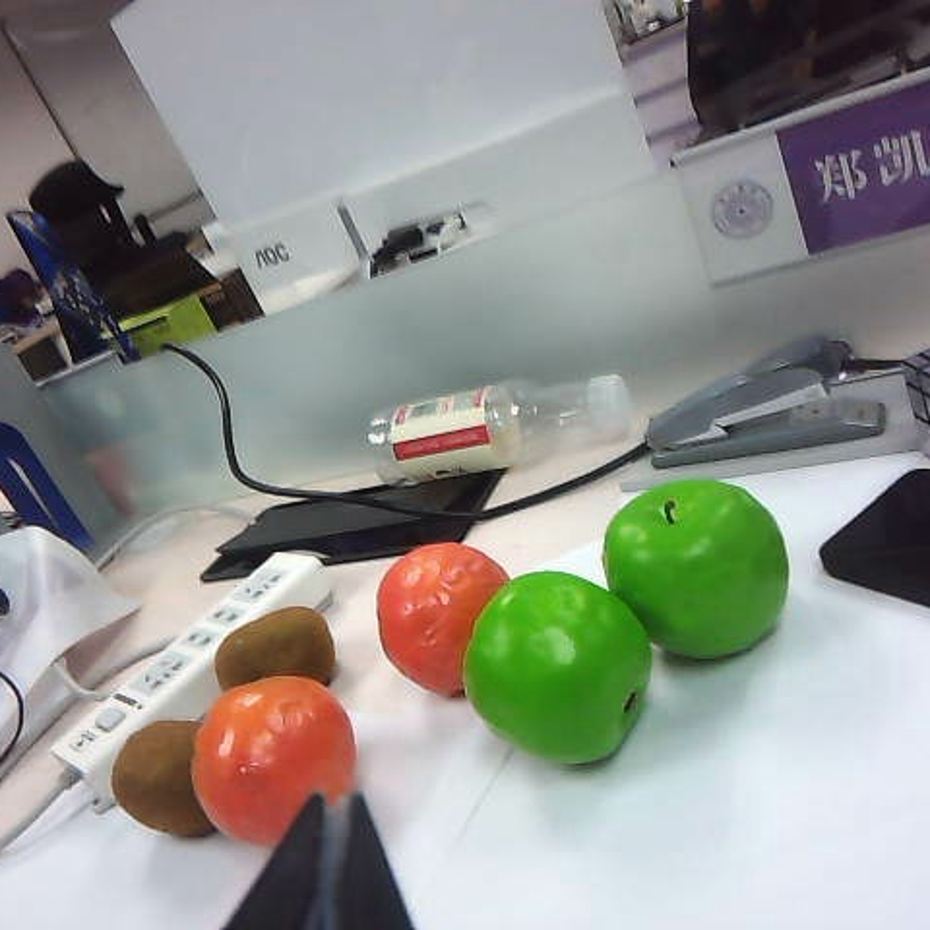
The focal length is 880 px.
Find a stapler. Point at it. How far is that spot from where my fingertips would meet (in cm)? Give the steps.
Where the fingertips would meet: pixel (333, 805), depth ≈ 9.6 cm
Stapler: pixel (777, 405), depth ≈ 52.3 cm
Ahead = object depth − fingertip depth = 52.3 − 9.6 = 42.7 cm
Right of the fingertips ≈ 22.3 cm
Down from the fingertips ≈ -7.0 cm
Straight-line distance = √(ahead² + right² + down²) = √(42.7² + 22.3² + (-7.0)²) = 48.7 cm
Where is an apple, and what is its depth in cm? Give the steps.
Location: (696, 557)
Opposite edges: (643, 493), (761, 637)
Apparent size = √((761 − 643)² + (637 − 493)²) = 186 px
Actual size ≈ 8.1 cm
Depth = focal length × actual size ÷ apparent size = 880 × 8.1 ÷ 186 = 38.3 cm
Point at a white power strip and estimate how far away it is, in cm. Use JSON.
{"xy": [175, 688], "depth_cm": 53.8}
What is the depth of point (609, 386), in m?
0.617
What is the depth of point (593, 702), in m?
0.354
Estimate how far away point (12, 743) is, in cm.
61.5
